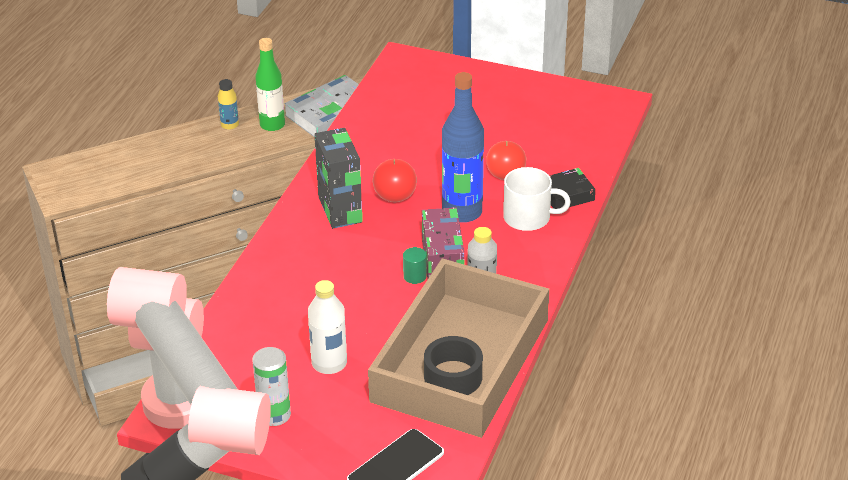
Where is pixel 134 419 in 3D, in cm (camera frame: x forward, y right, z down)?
(266.0, -47.2, 29.2)

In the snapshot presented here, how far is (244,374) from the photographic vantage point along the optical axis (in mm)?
2737

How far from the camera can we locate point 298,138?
12.532 feet

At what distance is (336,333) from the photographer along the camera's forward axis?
105.63 inches

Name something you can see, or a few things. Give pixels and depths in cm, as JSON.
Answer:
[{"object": "box", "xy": [572, 188], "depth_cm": 306.6}]

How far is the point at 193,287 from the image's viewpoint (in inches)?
153.44

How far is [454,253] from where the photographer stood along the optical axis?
9.370ft

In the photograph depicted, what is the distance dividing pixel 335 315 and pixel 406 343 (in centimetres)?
15.3

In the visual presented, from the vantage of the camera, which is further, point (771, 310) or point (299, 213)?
point (771, 310)

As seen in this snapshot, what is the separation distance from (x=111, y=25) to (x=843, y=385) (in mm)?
2631

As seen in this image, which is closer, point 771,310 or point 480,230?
point 480,230

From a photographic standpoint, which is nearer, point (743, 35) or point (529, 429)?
point (529, 429)

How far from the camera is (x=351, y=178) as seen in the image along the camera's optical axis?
2.965 m

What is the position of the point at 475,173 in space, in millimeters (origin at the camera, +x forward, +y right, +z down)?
(2972, 94, -121)

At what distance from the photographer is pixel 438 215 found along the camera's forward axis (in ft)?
9.632

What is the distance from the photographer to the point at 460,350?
2.734m

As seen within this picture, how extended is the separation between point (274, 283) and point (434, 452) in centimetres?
50.2

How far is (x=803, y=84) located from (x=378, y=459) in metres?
2.849
